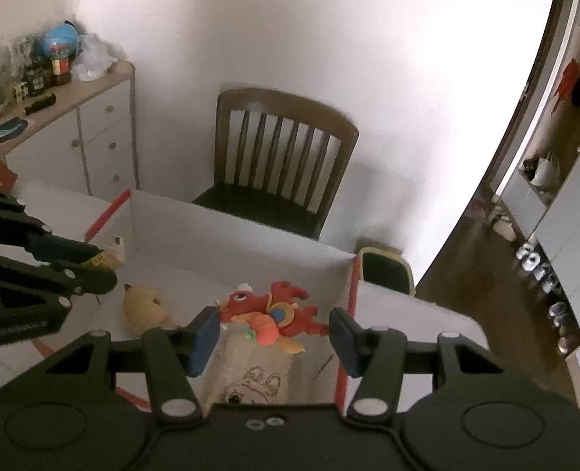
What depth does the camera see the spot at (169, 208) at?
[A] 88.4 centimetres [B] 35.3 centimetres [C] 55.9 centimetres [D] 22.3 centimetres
[B] 35.3 centimetres

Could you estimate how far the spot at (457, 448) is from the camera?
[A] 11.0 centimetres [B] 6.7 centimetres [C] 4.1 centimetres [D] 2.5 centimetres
[C] 4.1 centimetres

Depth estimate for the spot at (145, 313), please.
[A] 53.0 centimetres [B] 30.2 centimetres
[B] 30.2 centimetres

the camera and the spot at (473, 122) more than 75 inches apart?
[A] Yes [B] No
[B] No

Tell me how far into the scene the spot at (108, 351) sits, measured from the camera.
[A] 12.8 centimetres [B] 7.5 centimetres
[B] 7.5 centimetres

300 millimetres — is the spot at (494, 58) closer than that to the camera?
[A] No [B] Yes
[A] No

